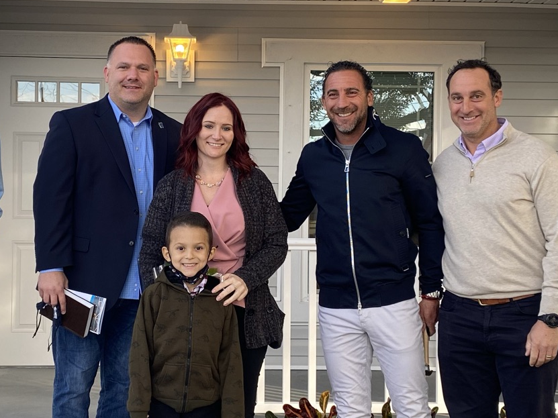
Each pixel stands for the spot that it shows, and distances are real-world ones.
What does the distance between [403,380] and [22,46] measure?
4.12 meters

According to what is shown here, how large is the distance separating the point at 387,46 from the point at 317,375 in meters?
2.36

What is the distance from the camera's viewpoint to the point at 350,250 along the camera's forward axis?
2963 mm

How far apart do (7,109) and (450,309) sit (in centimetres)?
404

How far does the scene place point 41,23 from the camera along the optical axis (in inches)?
237

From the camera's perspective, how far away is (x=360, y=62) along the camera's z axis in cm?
634

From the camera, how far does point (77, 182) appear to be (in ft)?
10.2

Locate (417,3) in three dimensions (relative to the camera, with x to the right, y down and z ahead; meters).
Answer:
(0.95, -1.43, 6.19)

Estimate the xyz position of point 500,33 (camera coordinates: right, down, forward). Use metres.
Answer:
(1.56, -1.24, 6.34)

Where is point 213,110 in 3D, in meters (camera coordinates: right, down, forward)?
(-0.22, -0.32, 2.85)

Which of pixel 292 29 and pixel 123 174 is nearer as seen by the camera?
pixel 123 174

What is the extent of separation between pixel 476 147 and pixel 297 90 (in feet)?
11.0

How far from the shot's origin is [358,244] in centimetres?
295

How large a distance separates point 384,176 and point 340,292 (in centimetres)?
42

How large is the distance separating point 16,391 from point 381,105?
3225mm

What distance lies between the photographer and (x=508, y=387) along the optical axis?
2.88 meters

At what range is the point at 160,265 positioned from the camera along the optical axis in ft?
9.40

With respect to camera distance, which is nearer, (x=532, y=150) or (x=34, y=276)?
(x=532, y=150)

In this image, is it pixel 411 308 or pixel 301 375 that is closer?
pixel 411 308

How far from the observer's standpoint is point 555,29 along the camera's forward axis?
6390 millimetres

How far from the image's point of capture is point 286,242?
3.00 metres
